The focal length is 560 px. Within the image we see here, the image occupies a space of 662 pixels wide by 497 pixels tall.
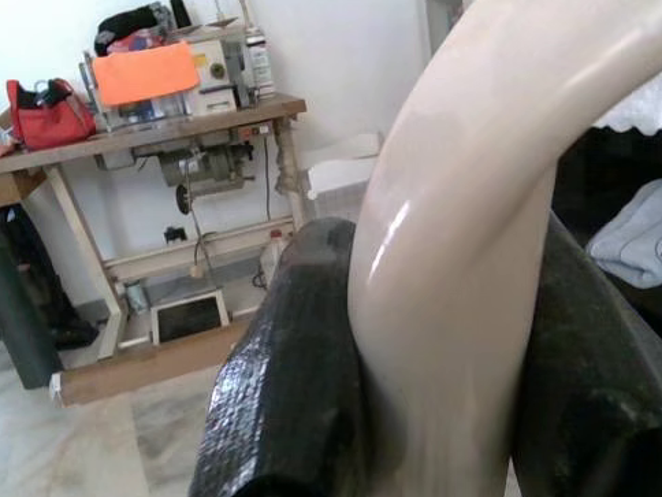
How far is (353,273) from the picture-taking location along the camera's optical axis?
0.206 ft

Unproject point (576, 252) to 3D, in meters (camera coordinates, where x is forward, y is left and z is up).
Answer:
(0.076, -0.035, 0.000)

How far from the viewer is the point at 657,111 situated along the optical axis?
833 millimetres

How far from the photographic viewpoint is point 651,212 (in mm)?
859

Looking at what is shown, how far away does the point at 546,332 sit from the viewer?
0.211ft

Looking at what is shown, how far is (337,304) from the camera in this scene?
6.8cm

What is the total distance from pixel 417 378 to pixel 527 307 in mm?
15

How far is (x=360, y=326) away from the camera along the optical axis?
0.062m

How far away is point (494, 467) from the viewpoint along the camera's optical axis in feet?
0.238

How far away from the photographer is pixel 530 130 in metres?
0.070

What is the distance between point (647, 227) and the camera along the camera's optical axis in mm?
844

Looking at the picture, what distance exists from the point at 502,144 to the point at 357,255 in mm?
25

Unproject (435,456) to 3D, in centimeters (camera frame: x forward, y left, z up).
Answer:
(6.9, -1.3, -2.6)

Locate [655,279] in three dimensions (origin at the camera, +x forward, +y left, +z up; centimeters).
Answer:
(81.4, -49.8, -4.8)
